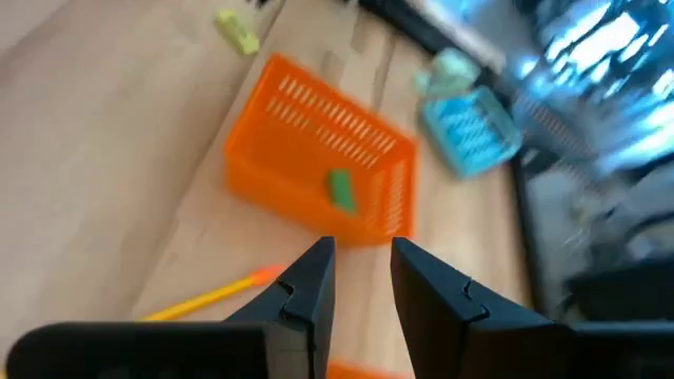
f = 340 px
**Question:** Tool tip moves 200 millimetres along its heading. Still short of the yellow pencil near (263, 275) afterwards?
**Answer:** no

**Question:** Tool tip moves 400 millimetres along its heading. Still short of the green eraser block near (342, 195) afterwards?
**Answer:** no

**Question:** Tool tip moves 390 millimetres along its heading. Still short of the yellow eraser block near (242, 36) afterwards?
**Answer:** no

